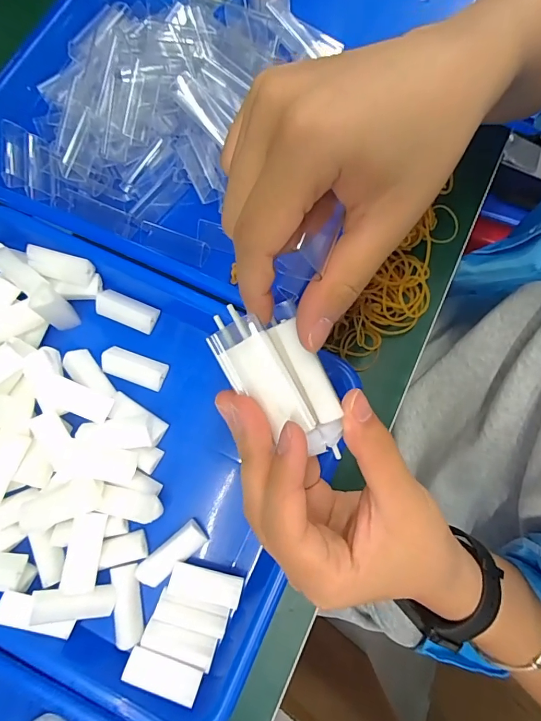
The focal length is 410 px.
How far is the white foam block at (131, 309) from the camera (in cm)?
31.6
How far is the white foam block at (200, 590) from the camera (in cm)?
26.6
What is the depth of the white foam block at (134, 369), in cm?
30.4
